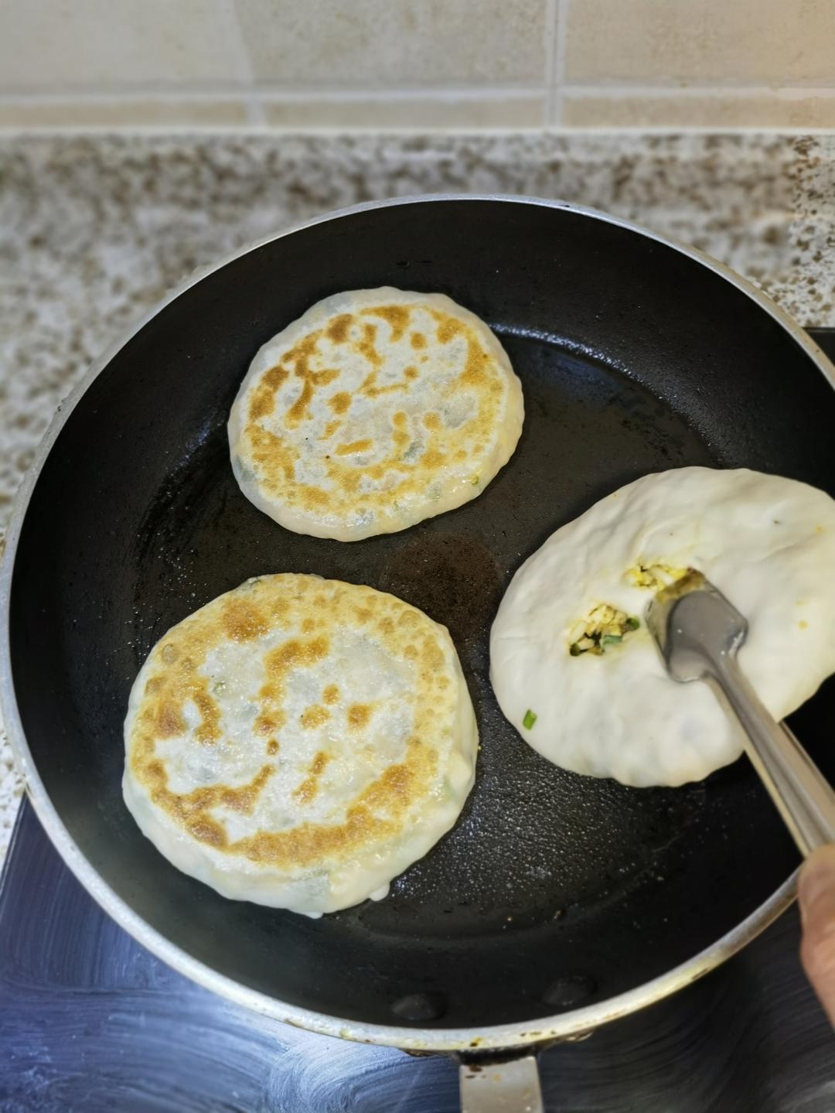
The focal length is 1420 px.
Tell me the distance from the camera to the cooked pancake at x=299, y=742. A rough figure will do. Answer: 480 millimeters
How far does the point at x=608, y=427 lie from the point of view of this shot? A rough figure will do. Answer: 538 millimeters
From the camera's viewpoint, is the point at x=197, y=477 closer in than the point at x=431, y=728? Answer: No
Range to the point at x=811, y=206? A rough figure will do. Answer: 593 millimeters
